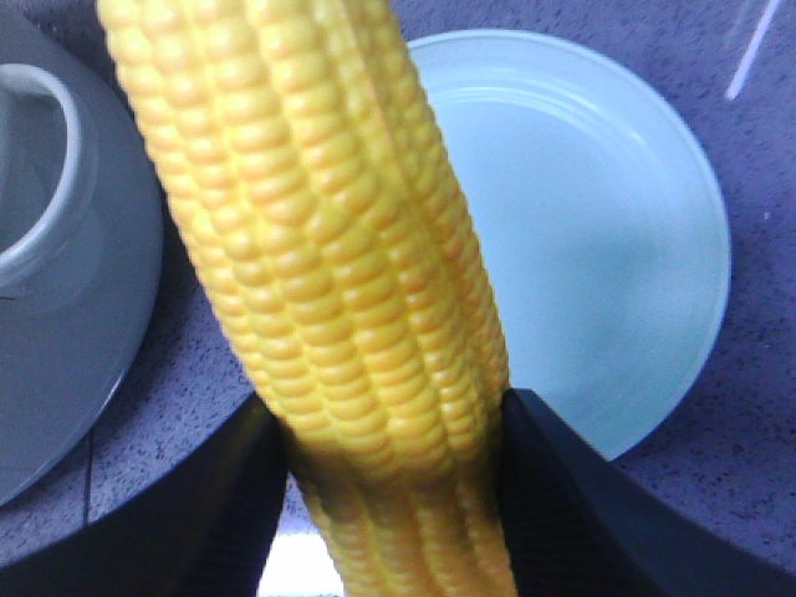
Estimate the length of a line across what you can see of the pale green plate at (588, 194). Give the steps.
Physical span ~ 16.3 cm
Endpoints: (540, 35), (659, 424)
Span in the image = sqrt((659 - 540)**2 + (424 - 35)**2) = 407 px
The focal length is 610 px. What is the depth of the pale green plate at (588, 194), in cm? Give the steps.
Depth = focal length * physical span / span in the image = 610 * 16.3 / 407 = 24.4 cm
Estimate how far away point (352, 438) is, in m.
0.099
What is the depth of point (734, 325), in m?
0.247
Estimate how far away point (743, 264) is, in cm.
25.2
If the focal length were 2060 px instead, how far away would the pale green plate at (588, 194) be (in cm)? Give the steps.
Depth = focal length * physical span / span in the image = 2060 * 16.3 / 407 = 82.5 cm
